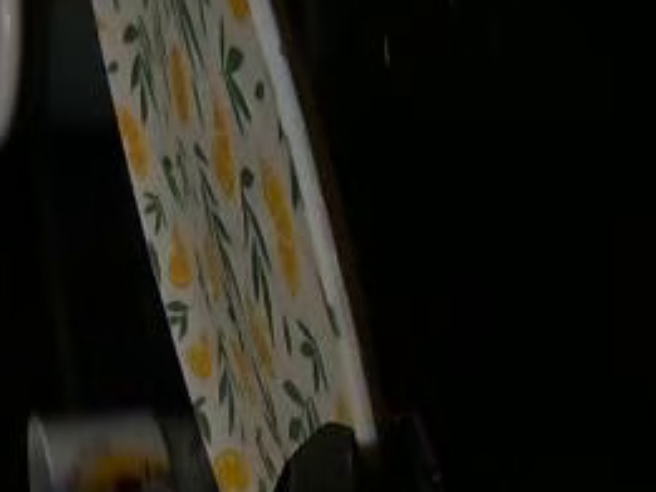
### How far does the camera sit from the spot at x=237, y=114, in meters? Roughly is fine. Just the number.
0.16

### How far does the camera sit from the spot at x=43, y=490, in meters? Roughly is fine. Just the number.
0.46

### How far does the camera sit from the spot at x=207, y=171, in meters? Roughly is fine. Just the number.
0.18

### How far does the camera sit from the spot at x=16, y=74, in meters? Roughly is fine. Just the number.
0.48

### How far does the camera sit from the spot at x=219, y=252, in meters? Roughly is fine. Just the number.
0.19

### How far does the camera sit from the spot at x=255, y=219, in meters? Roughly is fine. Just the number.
0.16

